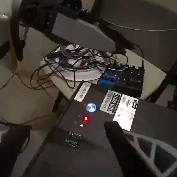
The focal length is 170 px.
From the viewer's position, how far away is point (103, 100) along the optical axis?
307 millimetres

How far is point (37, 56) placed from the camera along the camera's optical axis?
1.18 m

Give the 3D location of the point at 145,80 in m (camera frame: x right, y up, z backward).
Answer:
(0.227, 0.030, -0.662)

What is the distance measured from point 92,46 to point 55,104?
2.929 ft

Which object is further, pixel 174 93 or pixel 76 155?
pixel 174 93

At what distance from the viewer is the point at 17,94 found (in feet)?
3.76

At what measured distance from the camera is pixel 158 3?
62.2 centimetres

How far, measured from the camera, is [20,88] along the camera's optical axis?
118.7 centimetres

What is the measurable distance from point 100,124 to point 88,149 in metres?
0.05

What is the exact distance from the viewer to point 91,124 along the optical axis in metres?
0.27

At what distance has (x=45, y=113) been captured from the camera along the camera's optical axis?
41.80 inches

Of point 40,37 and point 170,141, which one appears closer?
point 170,141

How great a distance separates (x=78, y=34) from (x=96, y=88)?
0.14 m

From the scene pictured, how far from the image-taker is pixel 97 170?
0.23 metres

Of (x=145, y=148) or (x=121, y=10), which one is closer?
(x=145, y=148)

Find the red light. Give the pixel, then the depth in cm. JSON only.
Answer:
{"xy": [86, 119], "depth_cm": 27.9}

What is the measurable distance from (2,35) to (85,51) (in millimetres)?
1009

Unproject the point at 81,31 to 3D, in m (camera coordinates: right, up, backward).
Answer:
(-0.007, 0.071, -0.199)
